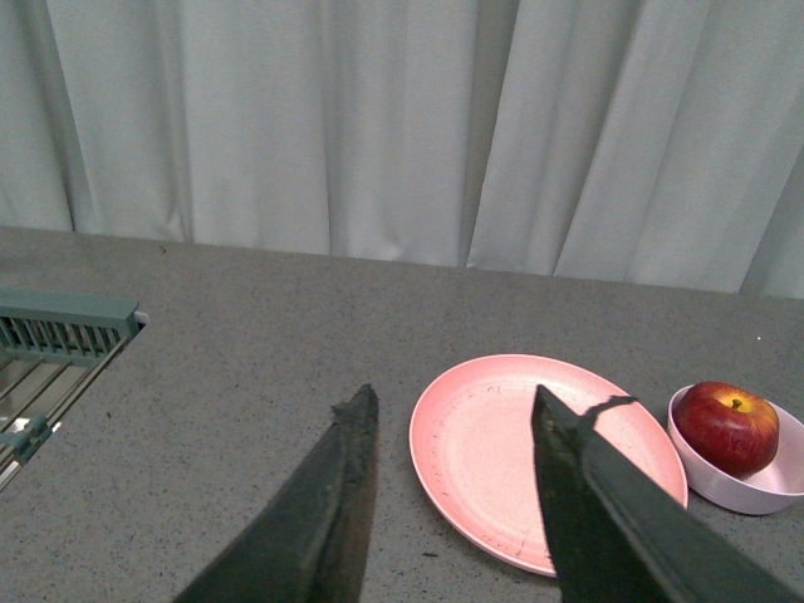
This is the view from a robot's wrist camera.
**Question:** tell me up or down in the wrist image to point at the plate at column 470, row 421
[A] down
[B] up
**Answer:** A

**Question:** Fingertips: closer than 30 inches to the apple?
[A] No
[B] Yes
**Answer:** B

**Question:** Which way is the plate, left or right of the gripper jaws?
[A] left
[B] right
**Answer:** B

